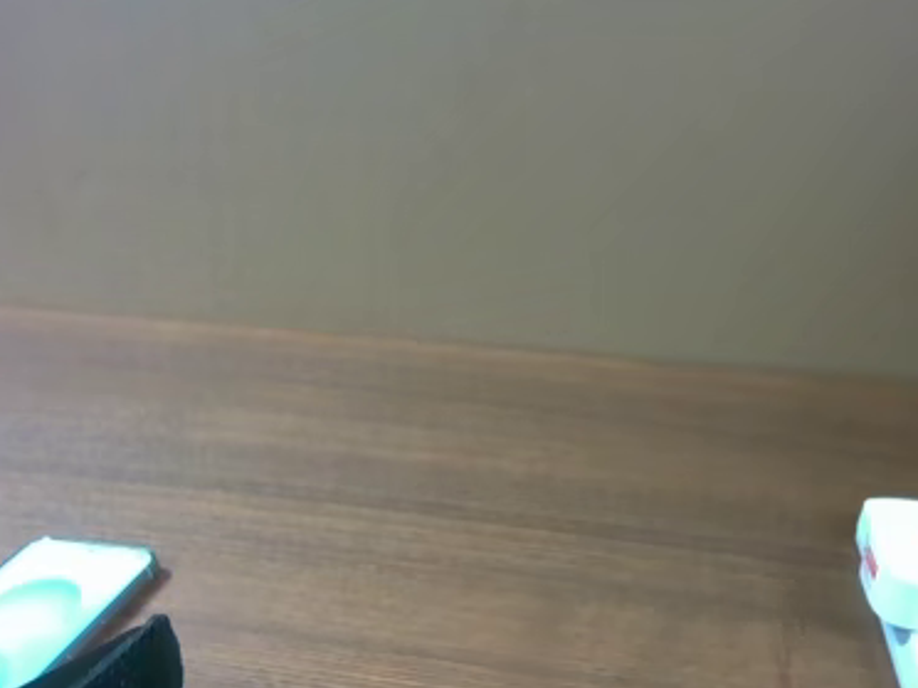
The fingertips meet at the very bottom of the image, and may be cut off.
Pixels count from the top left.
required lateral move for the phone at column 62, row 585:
left
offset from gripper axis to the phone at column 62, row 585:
left 232 millimetres and down 167 millimetres
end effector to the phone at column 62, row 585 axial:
217 millimetres
